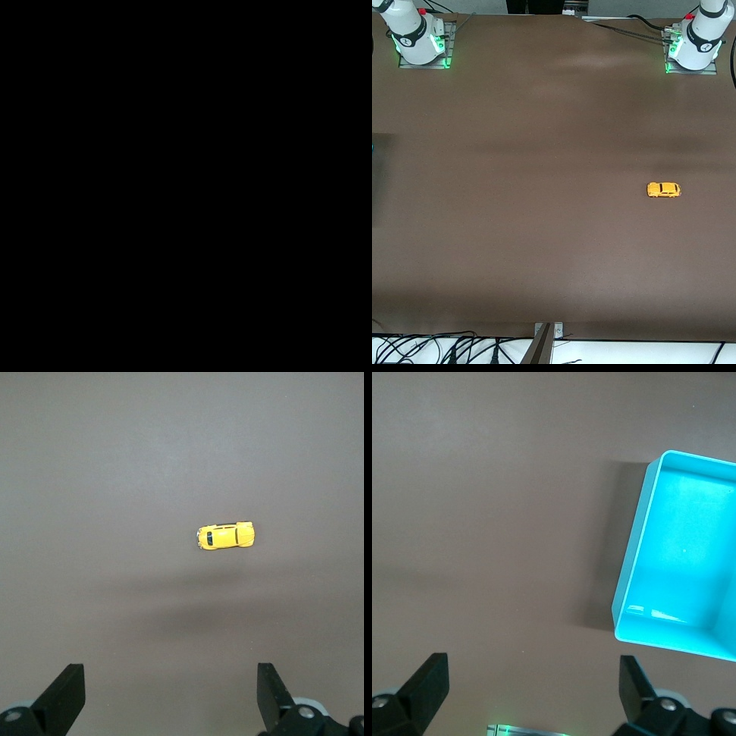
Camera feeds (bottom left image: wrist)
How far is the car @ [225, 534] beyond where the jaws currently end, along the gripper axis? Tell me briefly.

About 15.4 inches along the axis.

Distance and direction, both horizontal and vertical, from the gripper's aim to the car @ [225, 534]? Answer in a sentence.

2.9 inches to the right and 2.8 inches up should do it.

